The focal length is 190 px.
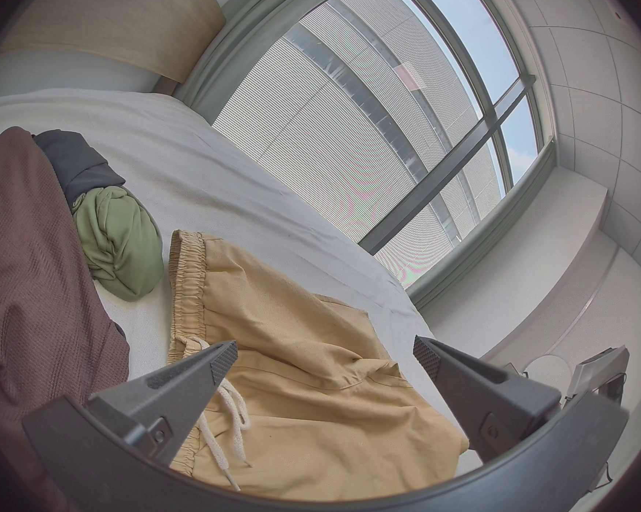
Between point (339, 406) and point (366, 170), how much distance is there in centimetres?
130.1

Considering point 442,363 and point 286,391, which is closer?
point 442,363

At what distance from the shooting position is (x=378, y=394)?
0.258m

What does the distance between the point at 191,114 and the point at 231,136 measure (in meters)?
0.287

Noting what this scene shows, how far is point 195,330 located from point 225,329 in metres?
0.029

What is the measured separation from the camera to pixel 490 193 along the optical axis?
141.9cm

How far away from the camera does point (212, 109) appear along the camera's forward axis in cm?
71.2

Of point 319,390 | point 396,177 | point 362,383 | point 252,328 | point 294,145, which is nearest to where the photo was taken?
point 252,328

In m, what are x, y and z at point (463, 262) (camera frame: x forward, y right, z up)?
(1.639, 1.446, -0.078)

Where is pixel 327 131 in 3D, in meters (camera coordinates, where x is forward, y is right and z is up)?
(1.008, 0.042, 0.750)

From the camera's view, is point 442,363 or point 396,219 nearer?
point 442,363

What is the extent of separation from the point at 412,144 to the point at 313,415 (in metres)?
1.529

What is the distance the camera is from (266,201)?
1.906ft

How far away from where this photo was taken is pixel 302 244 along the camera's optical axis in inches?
21.54

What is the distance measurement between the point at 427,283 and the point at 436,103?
1546 millimetres

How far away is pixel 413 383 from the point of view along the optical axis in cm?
40.8

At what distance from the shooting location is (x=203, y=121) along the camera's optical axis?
68.5 centimetres

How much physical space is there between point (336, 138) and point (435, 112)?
0.801 meters

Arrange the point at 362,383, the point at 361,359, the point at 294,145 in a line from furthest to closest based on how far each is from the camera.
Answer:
the point at 294,145
the point at 361,359
the point at 362,383

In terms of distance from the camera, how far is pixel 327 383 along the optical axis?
0.673 ft

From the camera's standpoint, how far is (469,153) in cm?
110.0

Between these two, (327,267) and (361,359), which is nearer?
(361,359)

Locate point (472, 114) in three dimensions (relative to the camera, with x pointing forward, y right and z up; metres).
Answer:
(1.048, 1.277, 1.168)
